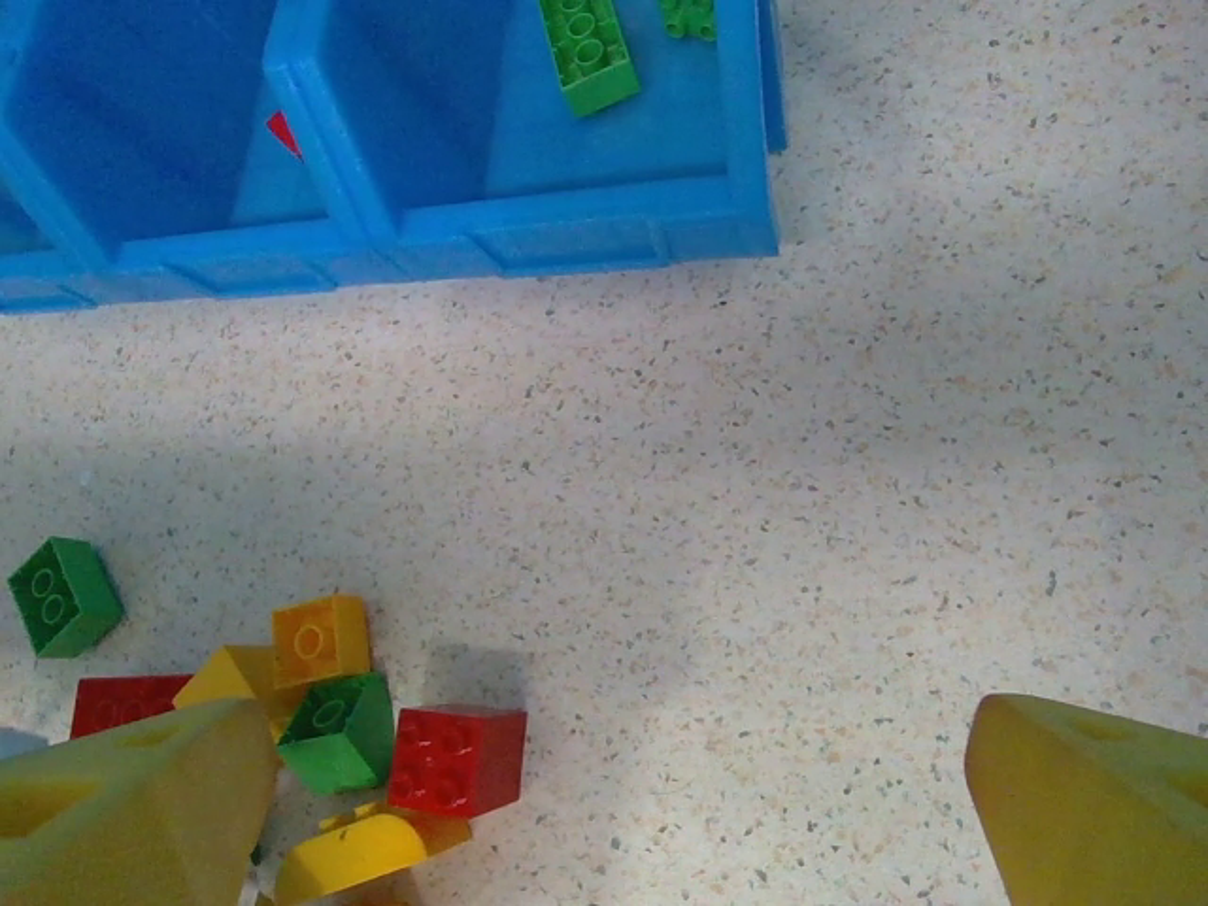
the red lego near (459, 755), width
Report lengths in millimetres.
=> 46 mm
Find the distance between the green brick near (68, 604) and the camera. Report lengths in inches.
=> 13.2 in
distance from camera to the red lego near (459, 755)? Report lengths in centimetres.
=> 24.2 cm
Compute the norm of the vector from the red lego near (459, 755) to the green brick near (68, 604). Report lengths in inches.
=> 8.8 in
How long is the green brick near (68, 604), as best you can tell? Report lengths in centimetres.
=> 5.4 cm
